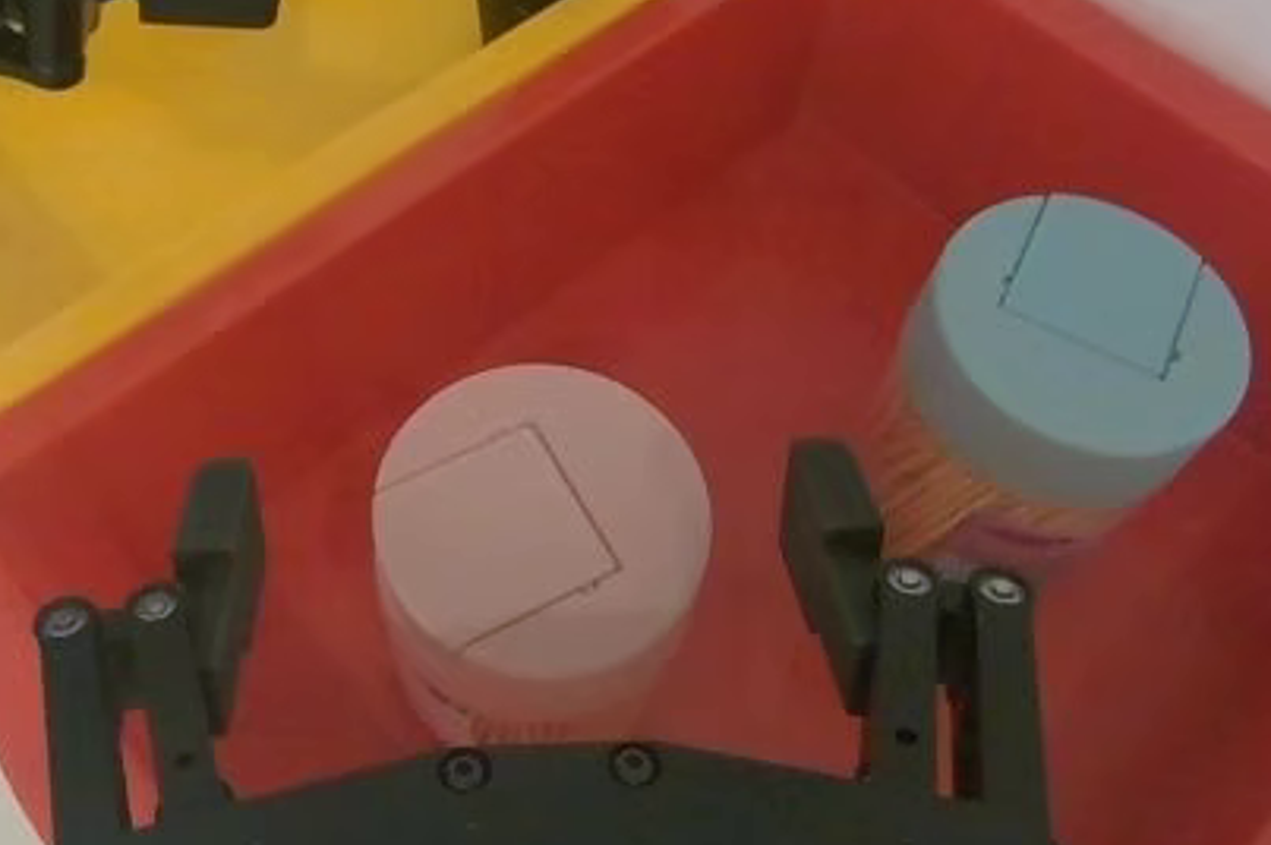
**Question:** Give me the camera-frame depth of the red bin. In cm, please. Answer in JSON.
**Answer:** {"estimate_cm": 21.1}

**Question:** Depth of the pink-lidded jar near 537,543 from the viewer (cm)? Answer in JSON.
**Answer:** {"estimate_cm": 17.7}

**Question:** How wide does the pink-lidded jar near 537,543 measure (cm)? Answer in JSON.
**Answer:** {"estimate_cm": 4.8}

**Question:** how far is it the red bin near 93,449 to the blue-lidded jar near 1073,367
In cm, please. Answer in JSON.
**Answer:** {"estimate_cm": 16.0}

